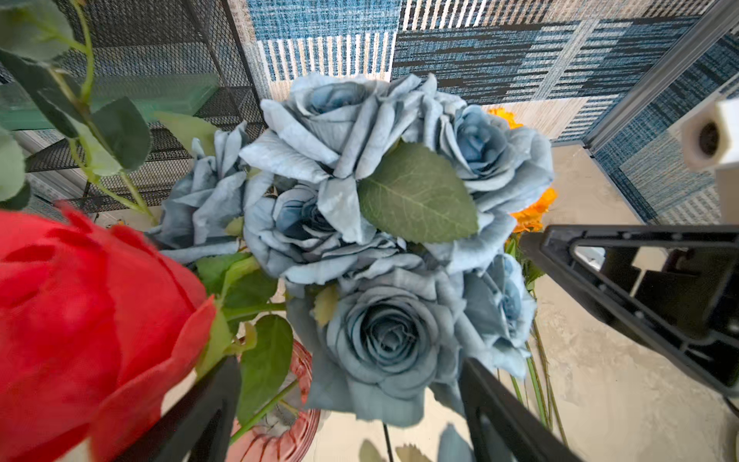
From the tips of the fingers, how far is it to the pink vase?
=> ~18 cm
